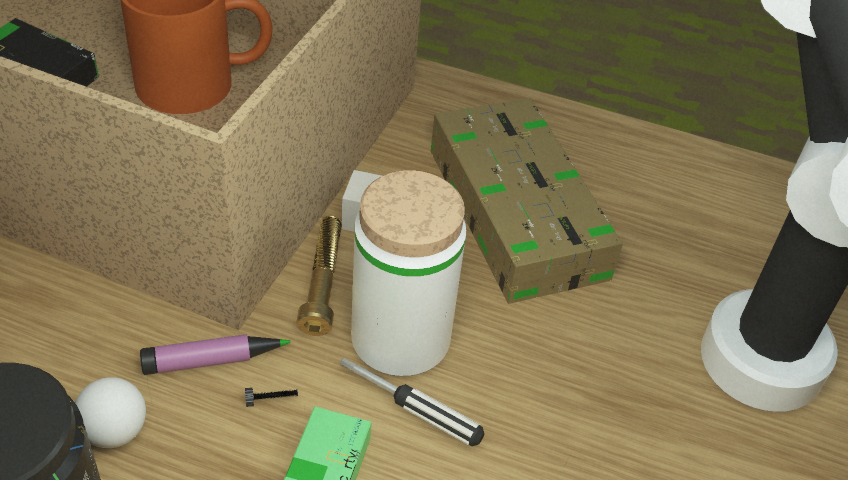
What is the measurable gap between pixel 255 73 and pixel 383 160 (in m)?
0.151

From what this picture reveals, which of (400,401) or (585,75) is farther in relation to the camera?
(585,75)

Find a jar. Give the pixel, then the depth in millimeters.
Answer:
[406,271], 615 millimeters

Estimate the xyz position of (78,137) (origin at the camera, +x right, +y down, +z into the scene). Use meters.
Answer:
(-0.213, -0.063, 0.641)

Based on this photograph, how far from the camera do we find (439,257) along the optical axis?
2.025ft

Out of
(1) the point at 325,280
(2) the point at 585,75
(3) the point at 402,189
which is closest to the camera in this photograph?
(3) the point at 402,189

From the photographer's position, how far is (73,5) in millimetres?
952

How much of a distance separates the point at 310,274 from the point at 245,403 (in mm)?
118

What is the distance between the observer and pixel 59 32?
0.923 metres

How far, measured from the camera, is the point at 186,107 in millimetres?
855

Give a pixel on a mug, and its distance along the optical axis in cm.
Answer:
[186, 50], 81.5 cm

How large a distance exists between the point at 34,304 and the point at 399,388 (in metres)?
0.261

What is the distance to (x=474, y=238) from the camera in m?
0.790

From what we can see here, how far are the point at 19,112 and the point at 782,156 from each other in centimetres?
189.0

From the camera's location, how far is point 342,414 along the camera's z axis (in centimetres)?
64.8

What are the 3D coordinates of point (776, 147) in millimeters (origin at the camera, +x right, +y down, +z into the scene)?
(763, -200, 2255)

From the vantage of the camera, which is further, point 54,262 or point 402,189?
point 54,262

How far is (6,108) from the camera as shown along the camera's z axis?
651 millimetres

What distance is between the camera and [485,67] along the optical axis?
2.376 metres
